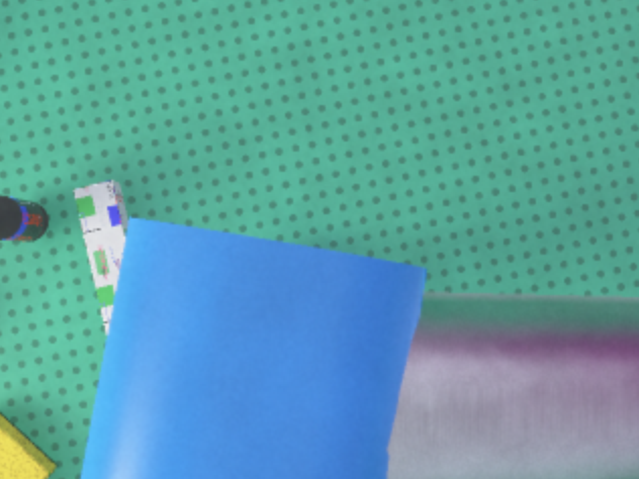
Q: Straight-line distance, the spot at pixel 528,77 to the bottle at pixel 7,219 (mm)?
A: around 629mm
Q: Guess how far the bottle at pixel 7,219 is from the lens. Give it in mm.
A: around 880mm
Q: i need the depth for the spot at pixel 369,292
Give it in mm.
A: around 224mm
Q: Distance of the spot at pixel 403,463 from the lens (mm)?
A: around 243mm
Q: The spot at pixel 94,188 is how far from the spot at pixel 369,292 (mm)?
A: around 788mm
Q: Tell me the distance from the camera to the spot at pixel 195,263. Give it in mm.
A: around 219mm
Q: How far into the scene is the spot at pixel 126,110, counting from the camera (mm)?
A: around 999mm
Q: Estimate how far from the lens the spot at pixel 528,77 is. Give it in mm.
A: around 999mm
